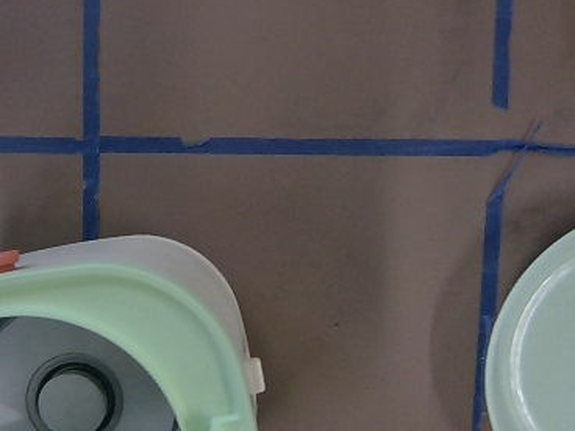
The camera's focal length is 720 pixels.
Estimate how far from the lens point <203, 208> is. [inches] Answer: 17.0 in
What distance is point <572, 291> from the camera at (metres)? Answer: 0.433 m
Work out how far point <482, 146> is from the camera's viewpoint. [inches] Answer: 17.1 in
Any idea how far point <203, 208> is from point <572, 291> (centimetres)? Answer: 22.2 cm
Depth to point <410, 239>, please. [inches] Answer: 17.2 in
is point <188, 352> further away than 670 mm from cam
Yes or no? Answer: no
